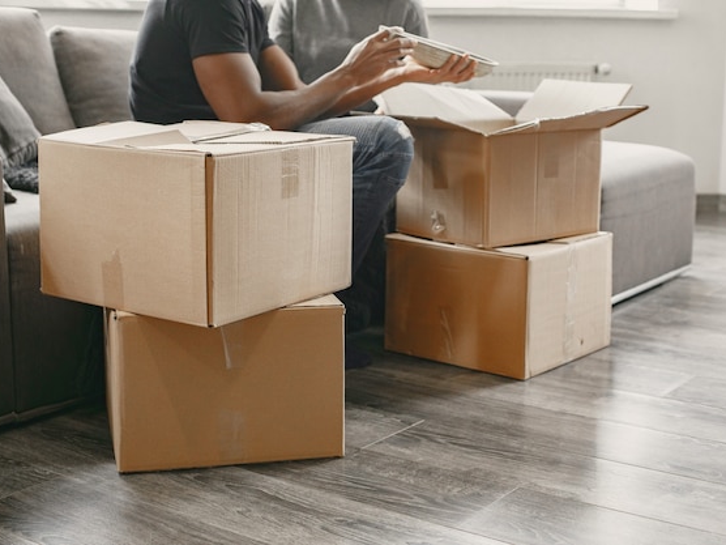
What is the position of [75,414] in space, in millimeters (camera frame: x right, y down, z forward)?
(-563, 278, 2152)

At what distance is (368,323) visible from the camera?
2.75 meters

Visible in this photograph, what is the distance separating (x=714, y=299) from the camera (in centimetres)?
314

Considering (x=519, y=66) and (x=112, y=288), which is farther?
(x=519, y=66)

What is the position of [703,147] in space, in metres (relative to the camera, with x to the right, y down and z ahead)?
(1.46, -0.54, 4.72)

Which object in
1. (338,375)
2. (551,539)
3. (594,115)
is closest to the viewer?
(551,539)

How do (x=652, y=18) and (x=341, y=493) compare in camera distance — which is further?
(x=652, y=18)

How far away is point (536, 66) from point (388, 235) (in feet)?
6.90

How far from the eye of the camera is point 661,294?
10.6 ft

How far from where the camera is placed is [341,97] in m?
2.44

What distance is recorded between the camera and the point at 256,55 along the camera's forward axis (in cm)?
252

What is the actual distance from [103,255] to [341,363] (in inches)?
17.6

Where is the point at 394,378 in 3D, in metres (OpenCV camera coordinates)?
(0.07, 0.23, 2.42)

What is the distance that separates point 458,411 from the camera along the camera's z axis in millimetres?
2194

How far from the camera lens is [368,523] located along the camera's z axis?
166 cm

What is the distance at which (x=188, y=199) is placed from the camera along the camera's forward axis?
5.53 ft

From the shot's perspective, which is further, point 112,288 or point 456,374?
point 456,374

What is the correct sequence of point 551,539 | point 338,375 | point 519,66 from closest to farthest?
point 551,539 → point 338,375 → point 519,66

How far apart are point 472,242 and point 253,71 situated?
2.00 feet

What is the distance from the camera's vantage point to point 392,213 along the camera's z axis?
2735mm

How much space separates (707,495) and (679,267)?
5.68 ft

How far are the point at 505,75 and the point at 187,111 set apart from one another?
2.36 meters

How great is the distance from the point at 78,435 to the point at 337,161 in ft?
2.29
